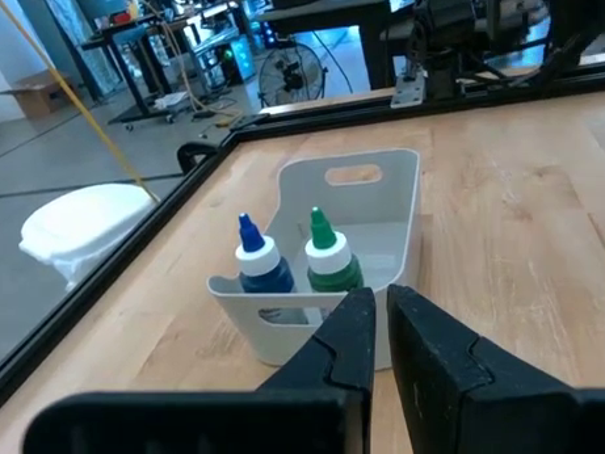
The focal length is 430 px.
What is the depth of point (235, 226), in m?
0.541
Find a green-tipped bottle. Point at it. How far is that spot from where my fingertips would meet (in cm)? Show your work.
Where the fingertips would meet: pixel (376, 297), depth ≈ 11.0 cm
Green-tipped bottle: pixel (335, 272), depth ≈ 26.4 cm
Ahead = object depth − fingertip depth = 26.4 − 11.0 = 15.4 cm
Right of the fingertips ≈ -1.1 cm
Down from the fingertips ≈ 1.1 cm
Total distance = √(ahead² + right² + down²) = √(15.4² + (-1.1)² + 1.1²) = 15.5 cm
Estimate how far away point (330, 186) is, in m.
0.456
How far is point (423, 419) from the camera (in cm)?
7.8
